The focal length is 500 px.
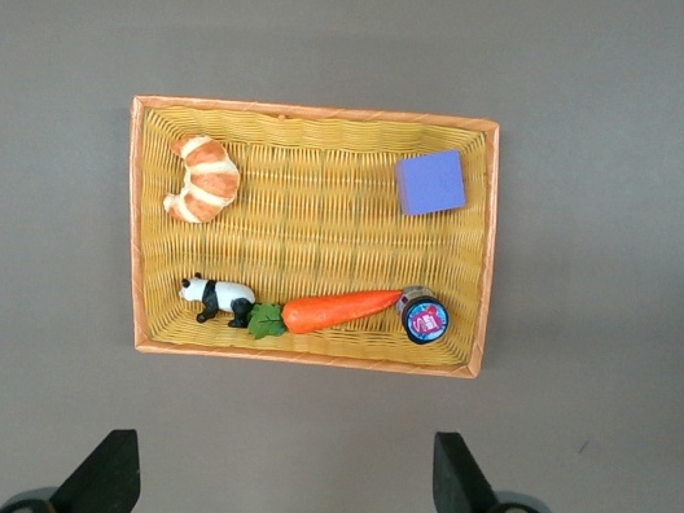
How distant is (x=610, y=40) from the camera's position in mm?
600

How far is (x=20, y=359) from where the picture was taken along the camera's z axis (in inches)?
24.35

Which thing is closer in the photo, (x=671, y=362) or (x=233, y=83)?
(x=233, y=83)

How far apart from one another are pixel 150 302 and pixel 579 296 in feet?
1.697

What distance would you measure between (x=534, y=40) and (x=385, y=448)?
526 millimetres

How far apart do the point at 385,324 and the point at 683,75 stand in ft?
1.482

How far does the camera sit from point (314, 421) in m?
0.634

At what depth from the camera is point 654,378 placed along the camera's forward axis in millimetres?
639

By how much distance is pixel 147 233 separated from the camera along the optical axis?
565 millimetres

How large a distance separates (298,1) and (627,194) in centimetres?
45.2

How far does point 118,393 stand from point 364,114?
45.9 cm

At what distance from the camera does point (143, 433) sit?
63.1 cm

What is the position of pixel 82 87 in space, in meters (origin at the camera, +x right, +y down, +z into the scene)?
(-0.312, -0.203, 0.591)

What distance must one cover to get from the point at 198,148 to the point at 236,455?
0.388m

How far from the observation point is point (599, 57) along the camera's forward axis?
602 mm

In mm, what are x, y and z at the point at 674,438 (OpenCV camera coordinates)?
(422, 232, 647)

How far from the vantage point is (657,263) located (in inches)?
24.64

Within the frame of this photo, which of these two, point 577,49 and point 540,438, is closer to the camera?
point 577,49

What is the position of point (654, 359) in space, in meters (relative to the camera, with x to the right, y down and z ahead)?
(0.390, 0.129, 0.637)

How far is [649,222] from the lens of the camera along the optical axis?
0.621 meters

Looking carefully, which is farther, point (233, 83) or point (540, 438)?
point (540, 438)
